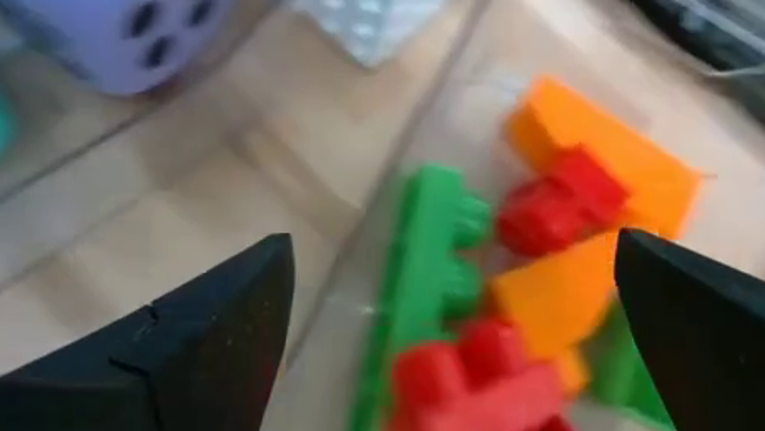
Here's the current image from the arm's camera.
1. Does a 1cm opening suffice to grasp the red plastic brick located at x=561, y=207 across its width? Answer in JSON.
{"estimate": false}
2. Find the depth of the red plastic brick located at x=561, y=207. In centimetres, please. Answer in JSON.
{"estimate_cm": 22.9}
